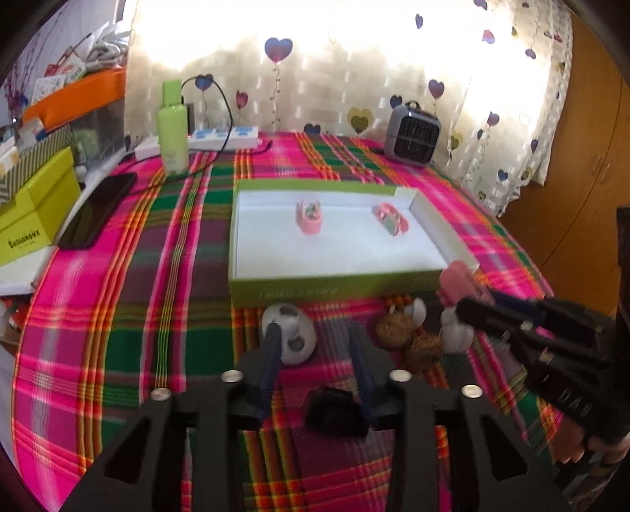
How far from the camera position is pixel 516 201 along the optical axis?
0.762 metres

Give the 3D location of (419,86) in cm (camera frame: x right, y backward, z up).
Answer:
(29.7, -50.2, 51.7)

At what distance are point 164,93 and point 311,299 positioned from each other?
0.340 metres

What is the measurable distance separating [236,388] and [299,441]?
0.088m

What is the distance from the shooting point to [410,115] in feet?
1.267

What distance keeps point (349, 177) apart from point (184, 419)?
1.219 feet

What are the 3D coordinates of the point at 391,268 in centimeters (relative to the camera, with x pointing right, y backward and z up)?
(7.9, -24.0, -0.1)

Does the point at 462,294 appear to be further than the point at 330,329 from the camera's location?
No

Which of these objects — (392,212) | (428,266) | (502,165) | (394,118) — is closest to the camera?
(428,266)

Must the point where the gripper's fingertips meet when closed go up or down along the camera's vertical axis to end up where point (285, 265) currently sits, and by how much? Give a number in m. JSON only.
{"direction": "up", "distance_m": 0.037}

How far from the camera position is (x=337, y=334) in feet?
0.598

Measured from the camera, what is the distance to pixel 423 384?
7.0cm

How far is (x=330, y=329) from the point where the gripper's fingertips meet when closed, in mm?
58

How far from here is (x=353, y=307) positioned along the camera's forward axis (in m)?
0.202

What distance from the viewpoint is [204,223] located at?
24.4 cm

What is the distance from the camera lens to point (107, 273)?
0.178 m

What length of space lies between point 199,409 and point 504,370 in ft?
0.843

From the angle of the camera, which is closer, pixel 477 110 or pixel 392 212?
pixel 392 212

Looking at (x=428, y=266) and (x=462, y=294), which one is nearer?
(x=462, y=294)

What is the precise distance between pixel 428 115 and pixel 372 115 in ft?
0.623

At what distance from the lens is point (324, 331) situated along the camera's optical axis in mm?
183

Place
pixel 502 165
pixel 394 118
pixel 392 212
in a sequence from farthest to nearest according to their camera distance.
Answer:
pixel 502 165, pixel 394 118, pixel 392 212

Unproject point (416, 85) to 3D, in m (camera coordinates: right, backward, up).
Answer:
(0.286, -0.493, 0.511)

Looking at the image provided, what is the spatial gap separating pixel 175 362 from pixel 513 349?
0.705ft

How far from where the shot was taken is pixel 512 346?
0.094 metres

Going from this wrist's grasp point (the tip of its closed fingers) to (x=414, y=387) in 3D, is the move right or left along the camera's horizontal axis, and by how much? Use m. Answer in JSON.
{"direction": "right", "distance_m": 0.033}

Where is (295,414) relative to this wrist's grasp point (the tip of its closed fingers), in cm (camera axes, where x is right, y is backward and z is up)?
(-1.2, -0.7, -6.0)
